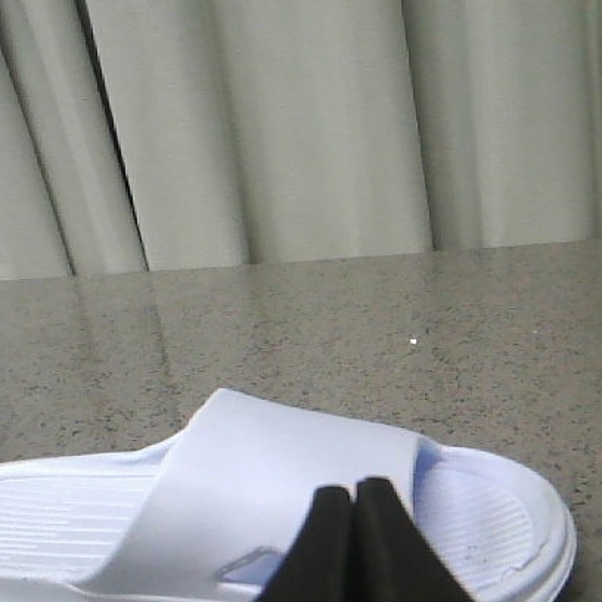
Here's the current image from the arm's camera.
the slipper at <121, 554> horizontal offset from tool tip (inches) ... left by 2.6
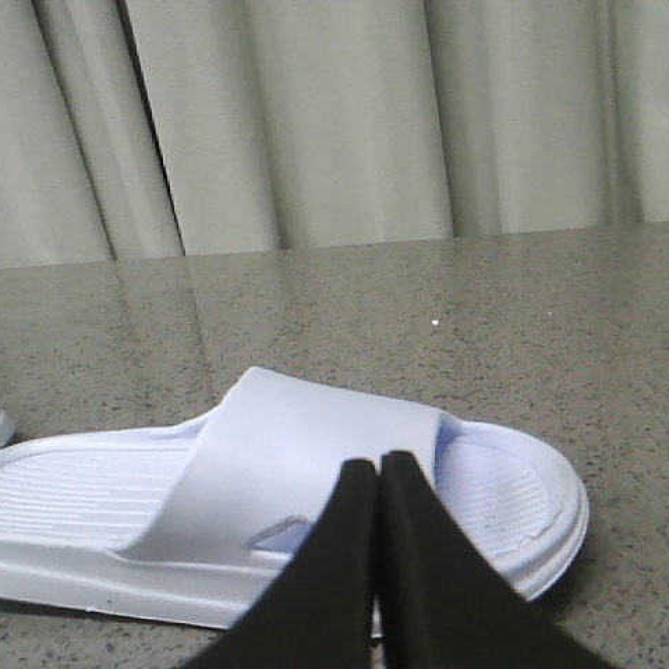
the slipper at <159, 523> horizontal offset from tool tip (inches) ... left by 2.6
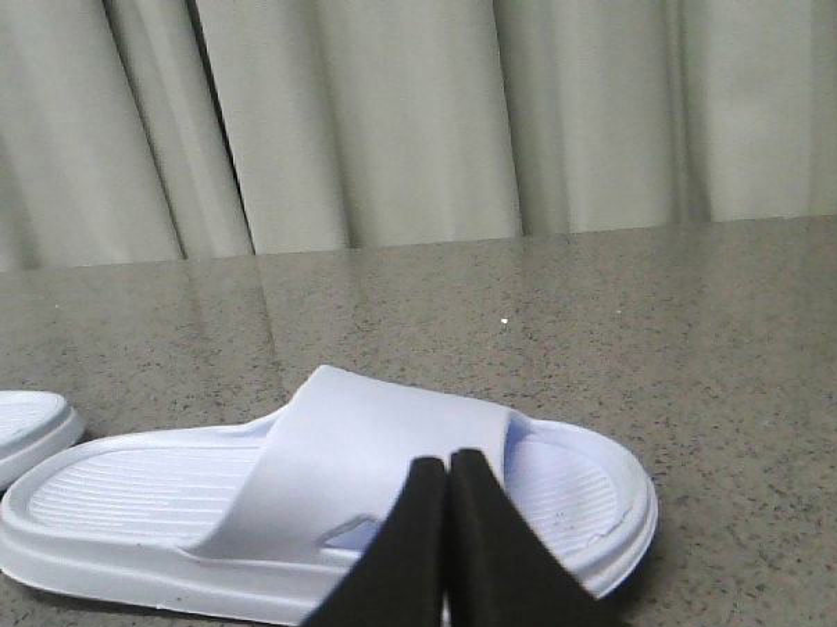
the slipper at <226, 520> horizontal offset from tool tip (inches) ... left by 2.7
